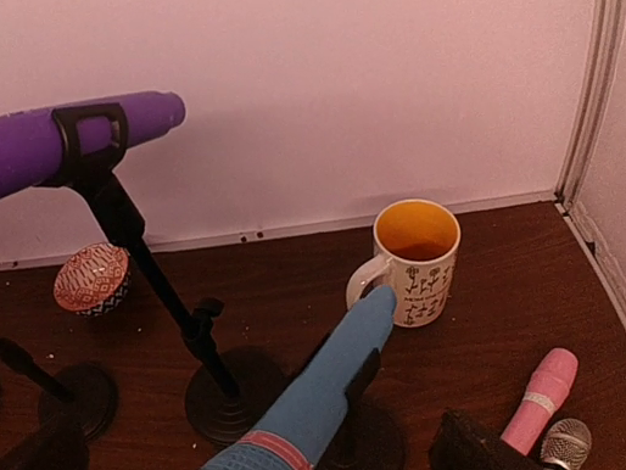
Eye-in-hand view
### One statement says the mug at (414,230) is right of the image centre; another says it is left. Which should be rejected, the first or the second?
the second

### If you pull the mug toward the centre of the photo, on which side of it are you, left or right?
left

